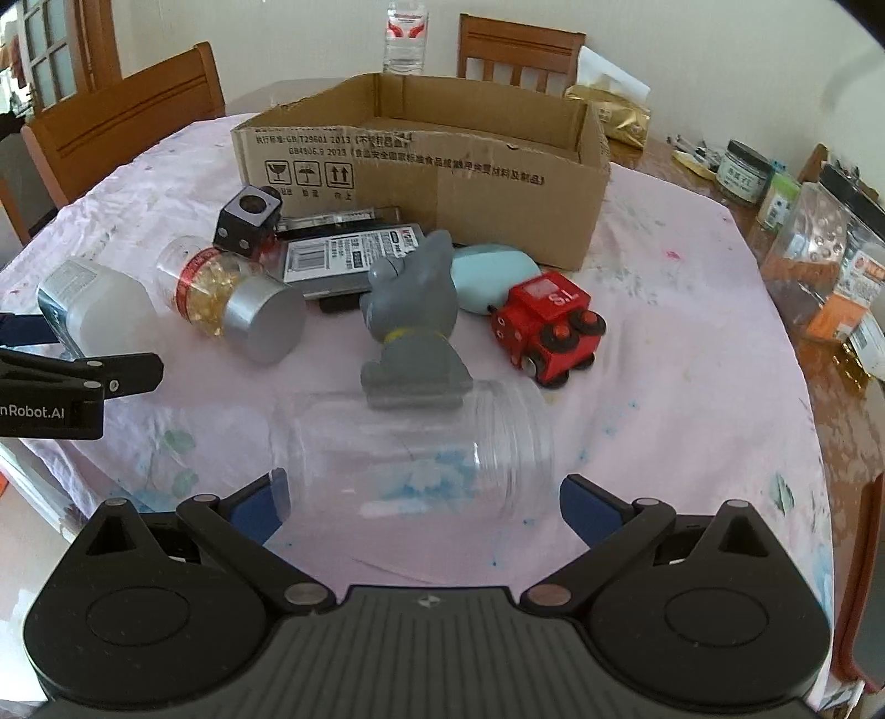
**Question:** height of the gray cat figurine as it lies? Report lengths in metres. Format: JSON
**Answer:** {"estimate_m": 0.053}

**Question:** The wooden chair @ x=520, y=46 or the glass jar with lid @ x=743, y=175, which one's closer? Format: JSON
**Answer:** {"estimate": "glass jar with lid"}

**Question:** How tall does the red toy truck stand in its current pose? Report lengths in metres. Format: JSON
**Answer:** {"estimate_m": 0.028}

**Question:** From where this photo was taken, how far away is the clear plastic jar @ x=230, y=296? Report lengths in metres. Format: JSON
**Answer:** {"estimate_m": 0.170}

